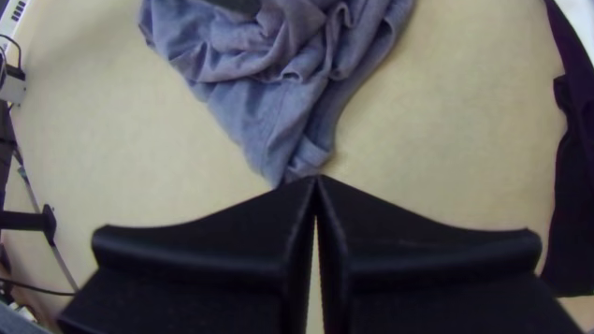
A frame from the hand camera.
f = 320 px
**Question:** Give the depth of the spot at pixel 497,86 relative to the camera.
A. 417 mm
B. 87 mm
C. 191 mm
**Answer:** C

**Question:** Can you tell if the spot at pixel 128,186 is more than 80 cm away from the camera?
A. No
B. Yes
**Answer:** A

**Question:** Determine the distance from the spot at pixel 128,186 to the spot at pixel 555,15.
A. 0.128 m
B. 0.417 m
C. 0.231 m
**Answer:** B

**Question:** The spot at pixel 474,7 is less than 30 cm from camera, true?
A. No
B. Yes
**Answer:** B

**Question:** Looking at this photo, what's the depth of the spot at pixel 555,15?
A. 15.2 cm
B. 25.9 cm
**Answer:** A

